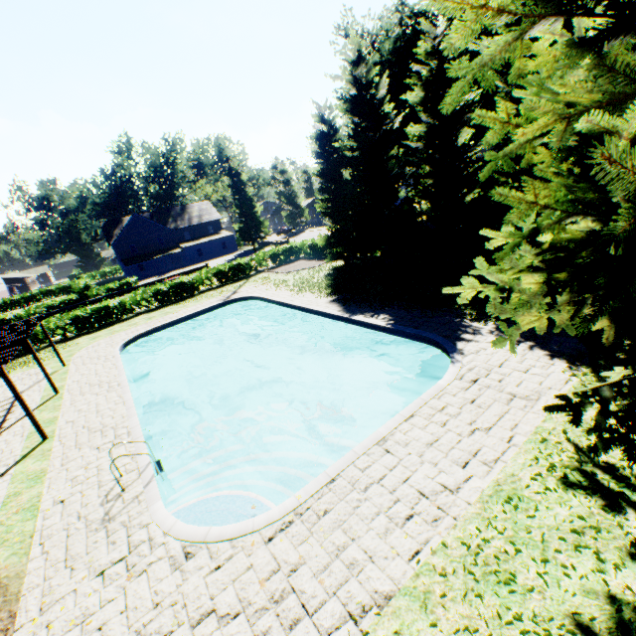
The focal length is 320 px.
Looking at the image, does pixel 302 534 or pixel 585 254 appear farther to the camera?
pixel 302 534

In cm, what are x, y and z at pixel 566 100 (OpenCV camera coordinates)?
(401, -349, 512)

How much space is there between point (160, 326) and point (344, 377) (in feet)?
49.4

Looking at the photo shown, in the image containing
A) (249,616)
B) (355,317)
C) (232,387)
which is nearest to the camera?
(249,616)

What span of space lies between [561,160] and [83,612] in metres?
11.8

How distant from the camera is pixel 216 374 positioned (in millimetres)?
19641

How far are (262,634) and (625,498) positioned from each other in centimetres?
615

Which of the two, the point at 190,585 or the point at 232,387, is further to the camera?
the point at 232,387

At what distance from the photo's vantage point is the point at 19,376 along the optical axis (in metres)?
19.5

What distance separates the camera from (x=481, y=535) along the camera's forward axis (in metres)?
5.24

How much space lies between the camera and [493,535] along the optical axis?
17.1 ft

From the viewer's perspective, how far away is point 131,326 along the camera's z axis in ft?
82.4

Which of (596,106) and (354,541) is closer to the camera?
(596,106)

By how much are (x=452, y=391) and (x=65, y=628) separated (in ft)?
30.4

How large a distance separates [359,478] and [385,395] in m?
6.24

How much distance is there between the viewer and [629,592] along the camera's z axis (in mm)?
4184

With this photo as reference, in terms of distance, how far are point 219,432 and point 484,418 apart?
10.3 m

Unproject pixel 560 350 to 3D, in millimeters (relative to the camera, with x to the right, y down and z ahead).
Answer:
(7145, 950, 9352)

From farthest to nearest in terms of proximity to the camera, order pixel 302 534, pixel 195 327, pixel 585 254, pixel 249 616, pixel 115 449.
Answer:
pixel 195 327 → pixel 115 449 → pixel 302 534 → pixel 249 616 → pixel 585 254

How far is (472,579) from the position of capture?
4707 millimetres

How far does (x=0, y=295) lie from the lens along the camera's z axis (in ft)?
202

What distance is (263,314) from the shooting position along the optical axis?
24953 mm

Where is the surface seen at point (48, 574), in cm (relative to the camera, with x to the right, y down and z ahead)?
(-543, 517, 640)
